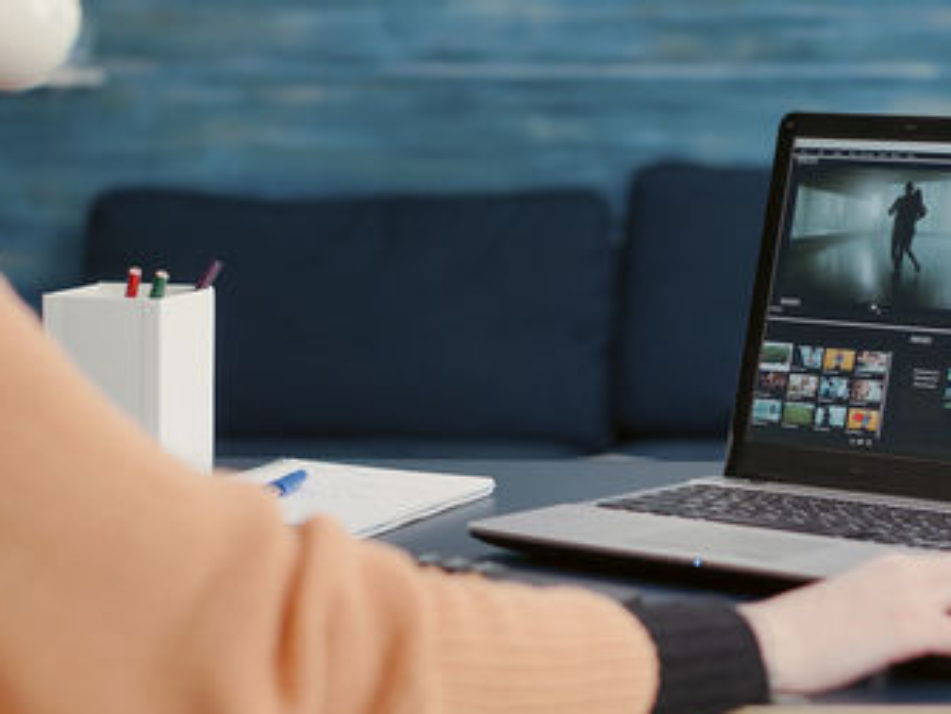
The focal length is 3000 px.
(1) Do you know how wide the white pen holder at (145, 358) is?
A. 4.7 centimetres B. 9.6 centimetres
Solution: B
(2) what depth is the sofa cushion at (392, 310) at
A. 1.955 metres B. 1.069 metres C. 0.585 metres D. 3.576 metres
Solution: D
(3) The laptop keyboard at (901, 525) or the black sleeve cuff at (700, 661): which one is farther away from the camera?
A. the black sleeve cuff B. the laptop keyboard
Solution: B
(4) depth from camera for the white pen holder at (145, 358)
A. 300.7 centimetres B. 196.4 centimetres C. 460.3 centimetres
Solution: B
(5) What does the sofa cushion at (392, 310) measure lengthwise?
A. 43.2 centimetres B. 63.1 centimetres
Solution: B
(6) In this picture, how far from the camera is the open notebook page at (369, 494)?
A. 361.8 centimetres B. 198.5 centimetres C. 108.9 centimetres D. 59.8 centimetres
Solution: B
